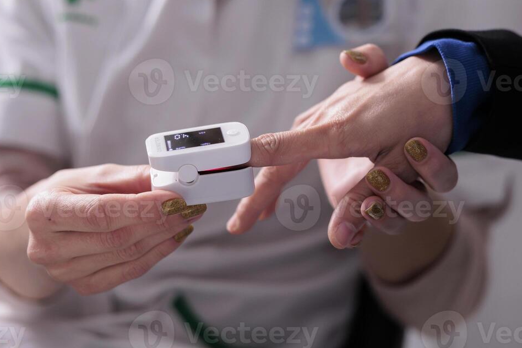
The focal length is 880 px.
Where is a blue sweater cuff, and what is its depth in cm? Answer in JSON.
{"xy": [461, 84], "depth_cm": 61.5}
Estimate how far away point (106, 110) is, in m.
0.800
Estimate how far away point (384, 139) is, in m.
0.611
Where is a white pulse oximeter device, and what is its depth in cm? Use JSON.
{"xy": [202, 163], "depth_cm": 57.3}
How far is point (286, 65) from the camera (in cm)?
81.6
